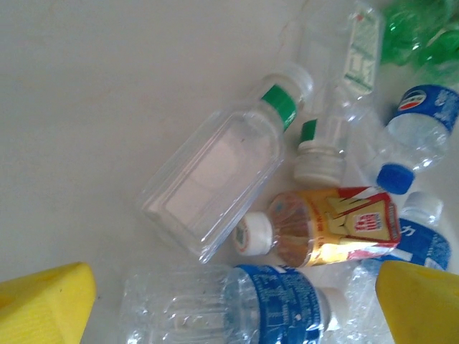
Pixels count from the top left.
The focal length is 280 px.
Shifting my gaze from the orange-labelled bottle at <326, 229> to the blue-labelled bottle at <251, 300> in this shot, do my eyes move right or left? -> left
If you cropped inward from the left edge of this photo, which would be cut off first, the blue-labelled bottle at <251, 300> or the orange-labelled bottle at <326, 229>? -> the blue-labelled bottle
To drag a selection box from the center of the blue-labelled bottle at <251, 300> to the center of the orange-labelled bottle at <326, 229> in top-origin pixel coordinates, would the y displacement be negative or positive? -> negative
